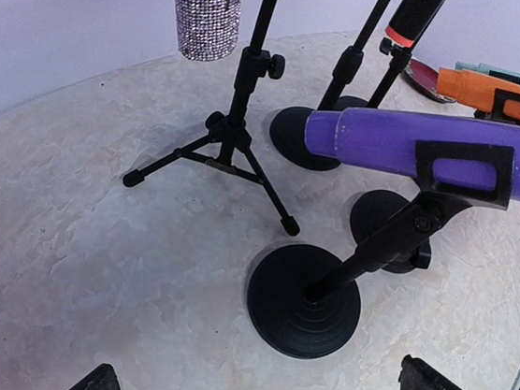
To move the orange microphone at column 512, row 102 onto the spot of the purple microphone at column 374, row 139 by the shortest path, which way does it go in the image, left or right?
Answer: left
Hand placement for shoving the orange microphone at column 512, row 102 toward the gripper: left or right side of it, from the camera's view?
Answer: right
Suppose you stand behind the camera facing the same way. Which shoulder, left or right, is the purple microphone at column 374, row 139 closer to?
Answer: right
